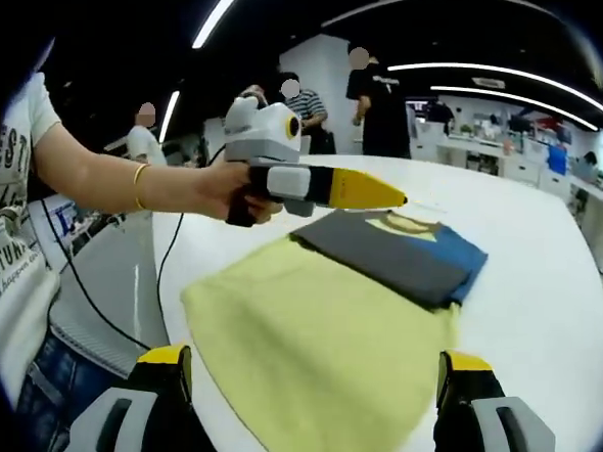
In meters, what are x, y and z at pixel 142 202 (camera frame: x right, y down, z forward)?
(-0.191, -0.034, 0.211)

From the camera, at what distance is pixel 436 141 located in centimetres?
191.7

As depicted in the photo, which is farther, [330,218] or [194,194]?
[330,218]

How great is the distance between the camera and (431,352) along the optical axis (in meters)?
0.157

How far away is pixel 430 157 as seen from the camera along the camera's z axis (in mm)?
1993

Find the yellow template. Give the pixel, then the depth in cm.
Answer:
[310,346], 19.9 cm

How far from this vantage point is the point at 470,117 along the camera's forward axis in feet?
12.581

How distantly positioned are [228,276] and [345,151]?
278.3 centimetres

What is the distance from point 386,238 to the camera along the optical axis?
355 mm

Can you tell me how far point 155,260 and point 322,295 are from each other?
449 millimetres

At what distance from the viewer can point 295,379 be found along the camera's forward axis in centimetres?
16.5

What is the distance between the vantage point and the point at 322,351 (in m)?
0.191

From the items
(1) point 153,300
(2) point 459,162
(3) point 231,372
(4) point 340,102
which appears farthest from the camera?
(2) point 459,162

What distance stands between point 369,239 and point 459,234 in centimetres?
18.0

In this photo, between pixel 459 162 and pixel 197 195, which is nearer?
pixel 197 195

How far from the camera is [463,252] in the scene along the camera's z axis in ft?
0.907

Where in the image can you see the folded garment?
(393, 252)

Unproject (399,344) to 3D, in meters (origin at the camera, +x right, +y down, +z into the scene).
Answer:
(0.098, 0.116, 0.178)

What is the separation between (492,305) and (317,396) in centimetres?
23.3

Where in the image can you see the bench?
(545,295)
